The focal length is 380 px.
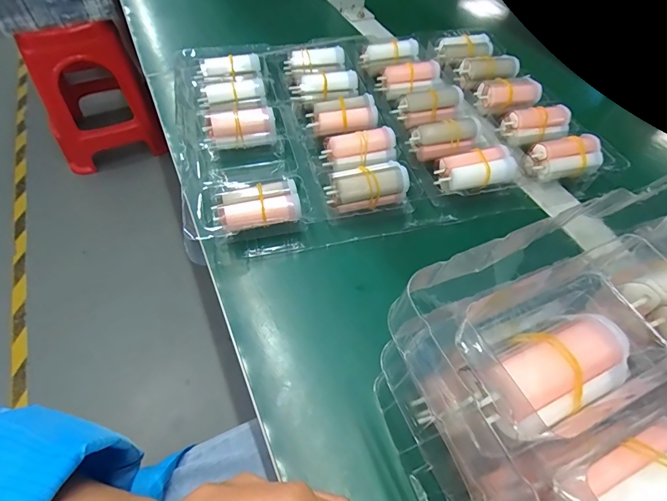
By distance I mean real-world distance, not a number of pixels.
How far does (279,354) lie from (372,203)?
0.480 feet

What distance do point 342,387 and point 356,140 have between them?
0.212 meters

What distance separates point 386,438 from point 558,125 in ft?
1.138

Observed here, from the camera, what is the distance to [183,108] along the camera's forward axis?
14.25 inches

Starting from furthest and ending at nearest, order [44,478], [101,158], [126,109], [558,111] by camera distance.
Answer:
[126,109], [101,158], [558,111], [44,478]

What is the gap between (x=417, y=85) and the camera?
1.386ft

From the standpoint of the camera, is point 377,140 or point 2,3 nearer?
point 377,140

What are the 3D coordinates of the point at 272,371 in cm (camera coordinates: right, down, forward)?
(-4.1, 8.2, 25.3)

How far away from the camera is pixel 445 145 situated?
1.187 feet

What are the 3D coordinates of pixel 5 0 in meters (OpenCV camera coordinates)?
(-0.495, -0.377, 0.564)

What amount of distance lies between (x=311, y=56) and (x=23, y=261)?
0.884m

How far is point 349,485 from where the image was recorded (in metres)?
0.215

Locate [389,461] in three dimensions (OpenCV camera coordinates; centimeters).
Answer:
(3.3, 12.5, 22.3)

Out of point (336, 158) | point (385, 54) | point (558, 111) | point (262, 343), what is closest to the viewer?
point (262, 343)

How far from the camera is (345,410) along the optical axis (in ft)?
0.794

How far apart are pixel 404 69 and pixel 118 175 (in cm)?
90.1

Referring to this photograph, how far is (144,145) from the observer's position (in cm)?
102.0

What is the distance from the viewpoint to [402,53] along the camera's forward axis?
447 mm

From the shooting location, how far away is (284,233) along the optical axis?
31.0cm

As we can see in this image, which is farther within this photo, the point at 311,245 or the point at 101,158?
the point at 101,158

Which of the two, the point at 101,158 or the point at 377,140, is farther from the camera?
the point at 101,158

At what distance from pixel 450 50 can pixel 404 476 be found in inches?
18.13

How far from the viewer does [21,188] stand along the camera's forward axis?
0.933 m
